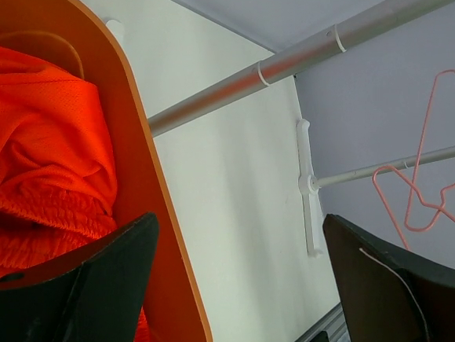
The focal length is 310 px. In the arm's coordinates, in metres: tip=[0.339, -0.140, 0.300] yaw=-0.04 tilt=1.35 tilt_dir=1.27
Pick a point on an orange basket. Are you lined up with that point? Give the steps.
Orange basket: pixel (180, 336)
Going straight down, the gripper lands at: (38, 258)
Offset right in the image ≈ 0.094 m
Offset up in the image ≈ -0.071 m
Image right, in the arm's axes = (cos(yaw), sin(yaw)) = (cos(-0.04), sin(-0.04)) = (0.999, -0.040)
Image up, in the arm's axes = (-sin(yaw), cos(yaw)) = (0.040, 0.999)
Move = offset right × image right + offset up × image up = 0.094 × (0.999, -0.040) + (-0.071) × (0.040, 0.999) = (0.091, -0.075) m
Goal = tip + move = (0.339, -0.140) + (0.091, -0.075) = (0.430, -0.215) m
Length of the move = √(0.091² + (-0.075)²) = 0.118 m
Lined up (within 0.02 m)? 0.118 ≥ 0.02, so no
